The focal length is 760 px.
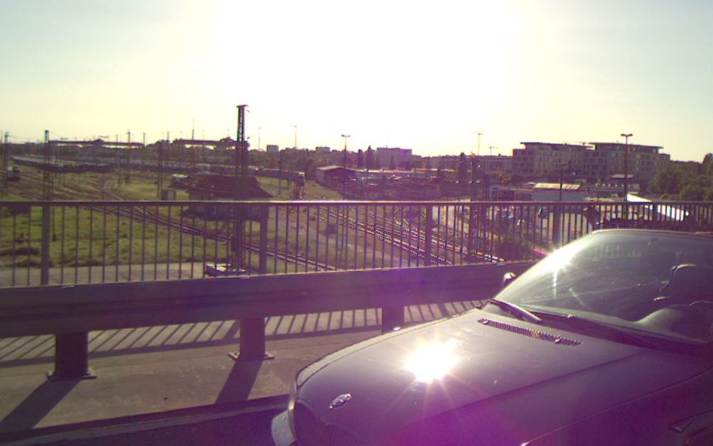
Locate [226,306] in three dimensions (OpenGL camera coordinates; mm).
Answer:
(-972, -587, -5790)

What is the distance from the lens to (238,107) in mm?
66214

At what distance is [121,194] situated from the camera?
841cm

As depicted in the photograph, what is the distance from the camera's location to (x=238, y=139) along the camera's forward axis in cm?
6642

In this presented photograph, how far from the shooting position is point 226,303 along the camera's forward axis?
582cm

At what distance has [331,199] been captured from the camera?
372 inches

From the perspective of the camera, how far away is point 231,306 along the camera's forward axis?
5.82 m

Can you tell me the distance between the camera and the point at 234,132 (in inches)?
2605

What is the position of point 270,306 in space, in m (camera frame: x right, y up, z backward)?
(-0.68, -0.62, -6.01)

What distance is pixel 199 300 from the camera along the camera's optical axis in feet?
18.8

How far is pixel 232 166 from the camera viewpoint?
6635 centimetres
